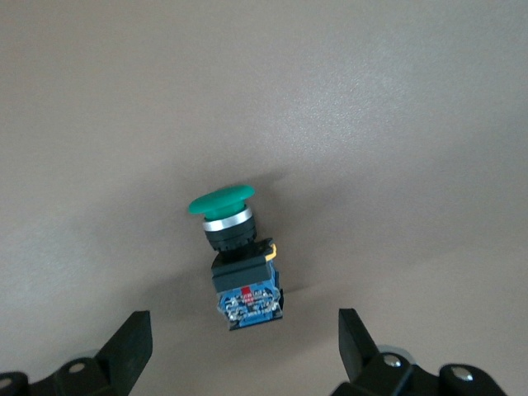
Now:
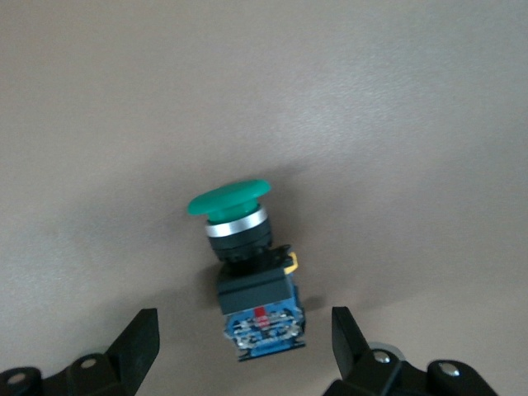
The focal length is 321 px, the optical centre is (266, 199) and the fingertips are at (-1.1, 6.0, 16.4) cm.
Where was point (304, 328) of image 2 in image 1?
[281, 304]
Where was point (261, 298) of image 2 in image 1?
[246, 279]
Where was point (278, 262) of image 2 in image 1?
[261, 251]
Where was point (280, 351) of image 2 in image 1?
[262, 322]
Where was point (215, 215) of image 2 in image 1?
[210, 214]
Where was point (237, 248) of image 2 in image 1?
[227, 240]
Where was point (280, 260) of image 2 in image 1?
[263, 249]
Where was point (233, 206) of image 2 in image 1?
[224, 207]
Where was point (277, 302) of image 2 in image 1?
[259, 283]
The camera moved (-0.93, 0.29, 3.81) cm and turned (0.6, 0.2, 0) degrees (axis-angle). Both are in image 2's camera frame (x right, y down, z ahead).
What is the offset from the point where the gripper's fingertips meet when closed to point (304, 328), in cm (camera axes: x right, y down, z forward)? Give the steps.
Match in image 1: (281, 304)
Lens distortion: small
With the camera's turn undone = (281, 304) rotated by (-0.6, -0.2, 0) degrees = (280, 308)
Disparity in x = 280 - 304 = -24 px
Pixels from centre = 280 - 266 = 14 px
Depth = (focal length × move right - pixels from centre × move ahead) / disparity = (321 × (-0.93) - 14 × 3.81) / (-24) = (-298.53 - 53.34) / (-24) = -351.87 / (-24) = 14.7 cm
Right of the camera = (x - centre x) × depth / focal length = (304 - 266) × 14.7 / 321 = 1.7 cm
Down from the camera = (y - centre y) × depth / focal length = (328 - 199) × 14.7 / 321 = 5.9 cm
From the fingertips = (right, down, depth) - fingertips = (1.7, 5.9, 14.7) - (-1.1, 6.0, 16.4) = (2.8, -0.1, -1.7) cm
Between the fingers? maybe
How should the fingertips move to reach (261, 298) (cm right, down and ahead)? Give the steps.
Match in image 1: (246, 279)
Lens distortion: small
With the camera's turn undone = (246, 279) rotated by (-0.6, -0.2, 0) degrees = (245, 283)
Disparity in x = 245 - 261 = -16 px
Pixels from centre = 245 - 266 = -21 px
Depth = (focal length × move right - pixels from centre × move ahead) / disparity = (321 × (-0.93) - (-21) × 3.81) / (-16) = (-298.53 - (-80.01)) / (-16) = -218.52 / (-16) = 13.7 cm
Right of the camera = (x - centre x) × depth / focal length = (261 - 266) × 13.7 / 321 = -0.2 cm
Down from the camera = (y - centre y) × depth / focal length = (298 - 199) × 13.7 / 321 = 4.2 cm
From the fingertips = (right, down, depth) - fingertips = (-0.2, 4.2, 13.7) - (-1.1, 6.0, 16.4) = (0.9, -1.8, -2.7) cm
Between the fingers? no
